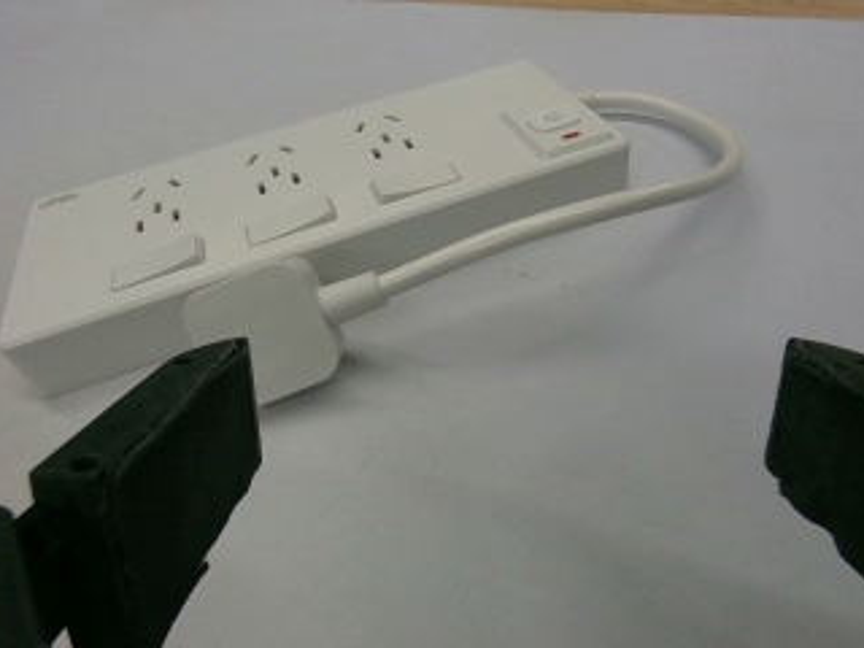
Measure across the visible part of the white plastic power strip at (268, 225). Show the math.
True size ≈ 20.8 cm
Opposite edges: (6, 310), (603, 118)
Size in pixels = √((603 − 6)² + (310 − 118)²) = 627 px
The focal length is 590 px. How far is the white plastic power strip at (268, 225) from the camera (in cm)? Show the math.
Distance from the camera = focal length × true size / size in pixels = 590 × 20.8 / 627 = 19.6 cm
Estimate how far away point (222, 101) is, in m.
0.325
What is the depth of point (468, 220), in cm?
20.0
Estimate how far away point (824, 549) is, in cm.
12.7
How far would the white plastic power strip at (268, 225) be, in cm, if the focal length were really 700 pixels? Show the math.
Distance from the camera = focal length × true size / size in pixels = 700 × 20.8 / 627 = 23.2 cm
